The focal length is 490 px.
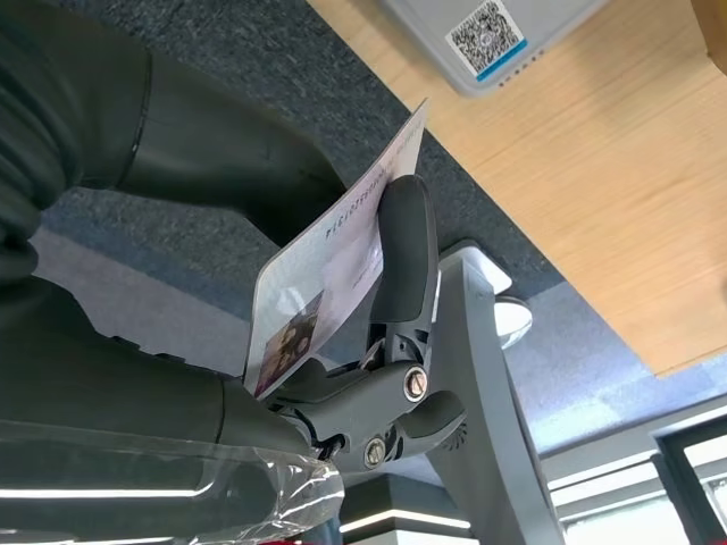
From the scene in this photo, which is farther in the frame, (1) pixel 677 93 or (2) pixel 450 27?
(1) pixel 677 93

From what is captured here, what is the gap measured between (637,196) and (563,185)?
53 millimetres

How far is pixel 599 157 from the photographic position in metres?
0.269

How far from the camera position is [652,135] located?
0.260m

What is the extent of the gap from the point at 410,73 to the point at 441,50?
0.131 ft

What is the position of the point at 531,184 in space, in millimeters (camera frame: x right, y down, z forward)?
(97, -51, 280)

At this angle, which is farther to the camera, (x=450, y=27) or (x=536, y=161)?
(x=536, y=161)

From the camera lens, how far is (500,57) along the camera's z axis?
186 mm

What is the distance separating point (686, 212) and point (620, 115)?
107 millimetres

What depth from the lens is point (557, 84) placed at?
0.232 m

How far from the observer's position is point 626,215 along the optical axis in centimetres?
30.7

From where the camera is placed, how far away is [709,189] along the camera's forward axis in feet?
0.969

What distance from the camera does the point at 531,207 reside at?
29.4 cm

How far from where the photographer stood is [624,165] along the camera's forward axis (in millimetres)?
275

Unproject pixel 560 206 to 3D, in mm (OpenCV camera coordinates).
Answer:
(120, -40, 295)
